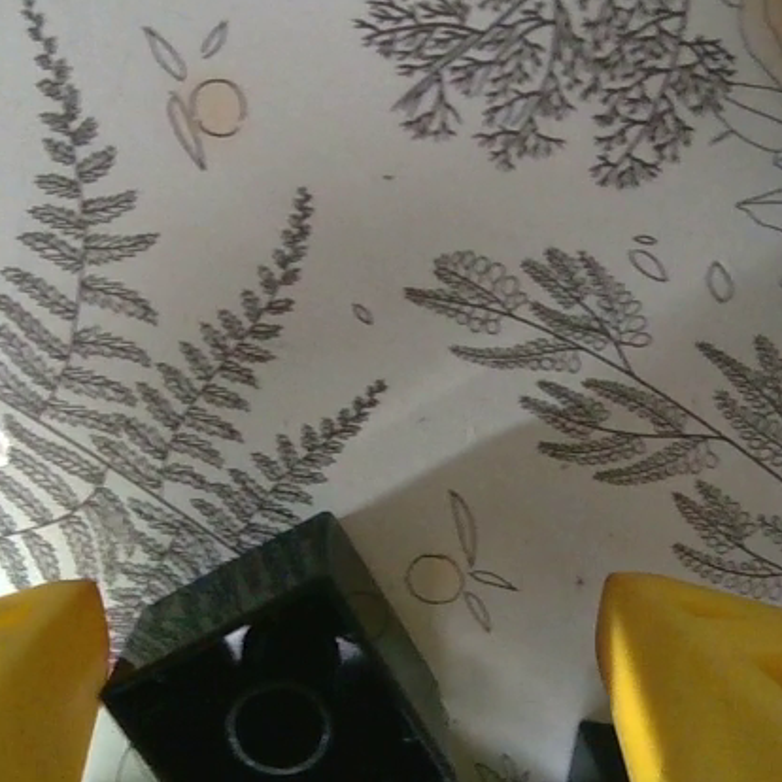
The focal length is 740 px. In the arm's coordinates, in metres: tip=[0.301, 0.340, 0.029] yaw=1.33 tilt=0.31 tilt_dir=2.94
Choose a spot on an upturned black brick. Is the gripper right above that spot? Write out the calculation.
Upturned black brick: at (282, 682)
Spot straight below the gripper: (353, 612)
Offset right in the picture ≈ -0.008 m
Offset up in the picture ≈ -0.005 m
Picture right, in the arm's axes = (cos(yaw), sin(yaw)) = (cos(1.33), sin(1.33)) = (0.238, 0.971)
Picture up, in the arm's axes = (-sin(yaw), cos(yaw)) = (-0.971, 0.238)
Move = offset right × picture right + offset up × picture up = -0.008 × (0.238, 0.971) + (-0.005) × (-0.971, 0.238) = (0.003, -0.009) m
New position = tip + move = (0.301, 0.340) + (0.003, -0.009) = (0.304, 0.331) m
Length of the move = √(0.003² + (-0.009)²) = 0.009 m
Lined up (within 0.02 m)? 0.009 < 0.02, so yes
